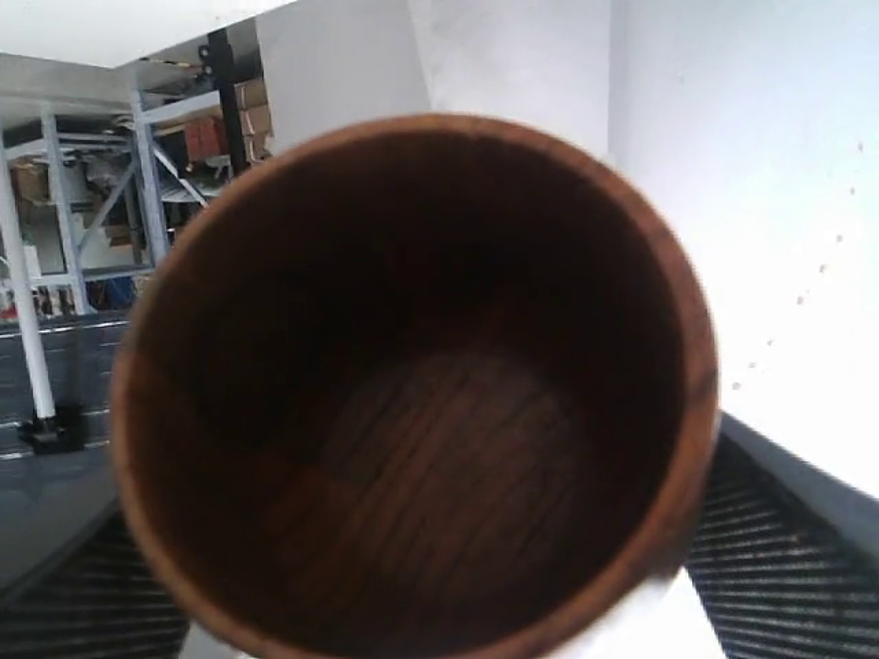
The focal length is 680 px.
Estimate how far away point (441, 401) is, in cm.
12.5
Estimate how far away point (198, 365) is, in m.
0.101
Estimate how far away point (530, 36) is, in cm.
52.9
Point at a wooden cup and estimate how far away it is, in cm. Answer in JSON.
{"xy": [414, 398], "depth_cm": 12.5}
